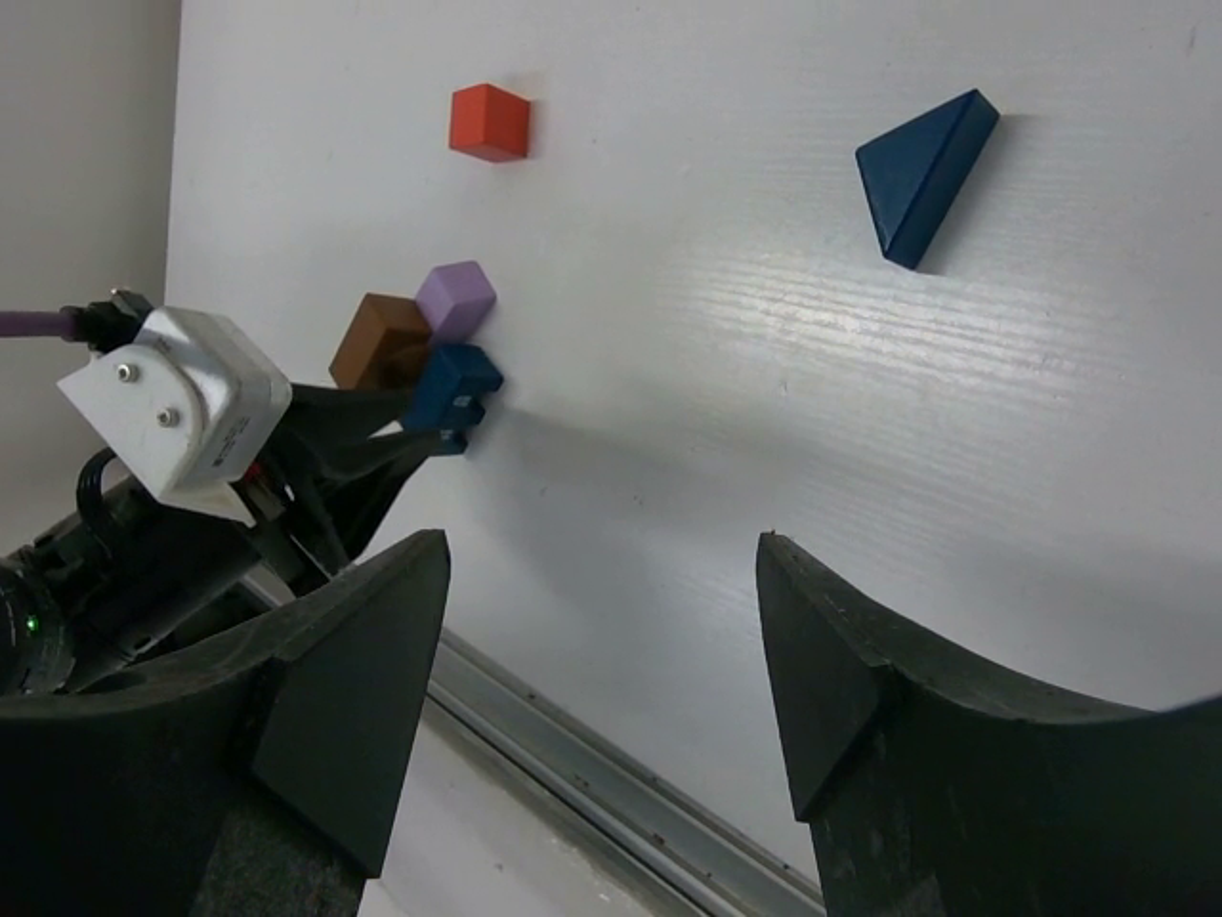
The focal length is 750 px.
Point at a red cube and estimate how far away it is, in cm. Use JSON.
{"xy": [491, 121], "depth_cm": 37.7}
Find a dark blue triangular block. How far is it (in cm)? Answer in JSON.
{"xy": [927, 172], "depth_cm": 24.1}
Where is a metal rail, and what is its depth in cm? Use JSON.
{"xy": [611, 784], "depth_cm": 38.9}
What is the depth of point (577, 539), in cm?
38.9
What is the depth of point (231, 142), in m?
0.623
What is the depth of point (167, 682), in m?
0.073
